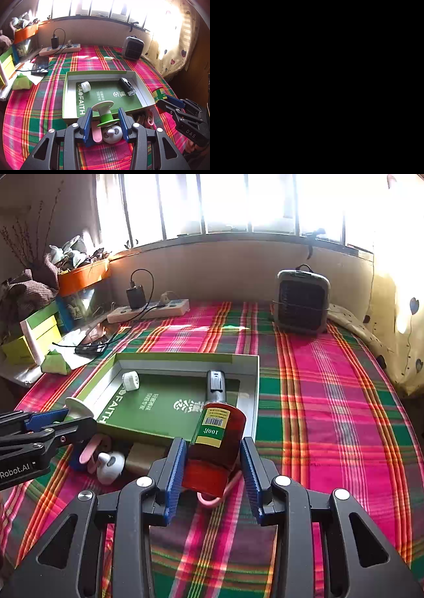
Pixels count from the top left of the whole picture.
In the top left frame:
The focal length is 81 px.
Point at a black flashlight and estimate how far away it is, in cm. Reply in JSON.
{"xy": [126, 86], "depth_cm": 24.1}
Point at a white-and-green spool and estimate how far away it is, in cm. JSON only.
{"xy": [105, 114], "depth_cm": 10.5}
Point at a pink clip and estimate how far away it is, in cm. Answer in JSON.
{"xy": [149, 119], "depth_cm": 18.4}
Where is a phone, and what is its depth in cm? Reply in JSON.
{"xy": [40, 64], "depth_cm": 24.7}
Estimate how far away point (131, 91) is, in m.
0.230
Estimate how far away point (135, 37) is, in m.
0.381
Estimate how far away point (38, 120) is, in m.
0.137
